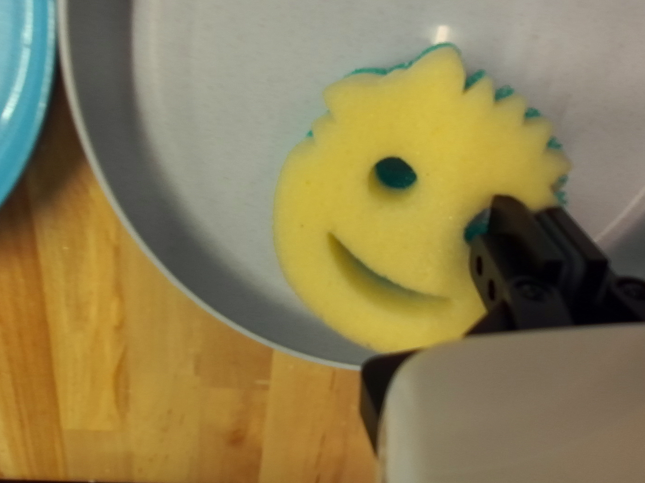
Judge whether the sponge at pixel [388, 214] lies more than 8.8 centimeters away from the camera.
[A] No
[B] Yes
[B] Yes
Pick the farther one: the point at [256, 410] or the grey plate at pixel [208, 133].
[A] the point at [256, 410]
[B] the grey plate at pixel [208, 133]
[A] the point at [256, 410]
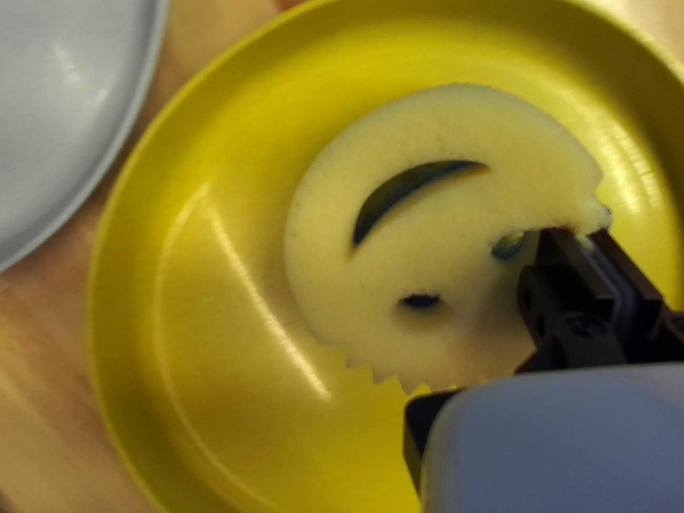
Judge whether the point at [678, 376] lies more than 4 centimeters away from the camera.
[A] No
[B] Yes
[B] Yes
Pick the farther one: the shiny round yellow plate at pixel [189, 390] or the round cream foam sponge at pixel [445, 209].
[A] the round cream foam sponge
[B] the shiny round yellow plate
[B] the shiny round yellow plate
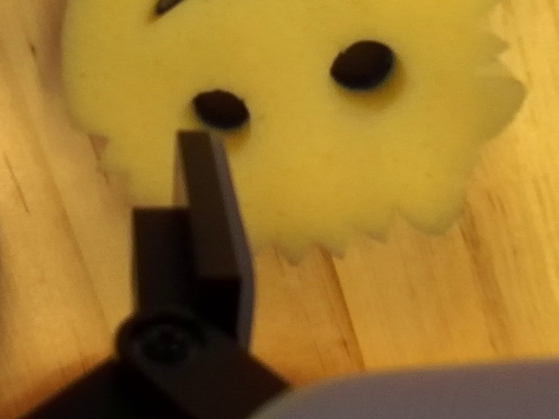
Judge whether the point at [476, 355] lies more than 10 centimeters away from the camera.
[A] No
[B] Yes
[B] Yes
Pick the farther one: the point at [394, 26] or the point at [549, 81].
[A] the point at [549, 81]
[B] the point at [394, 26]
[A] the point at [549, 81]
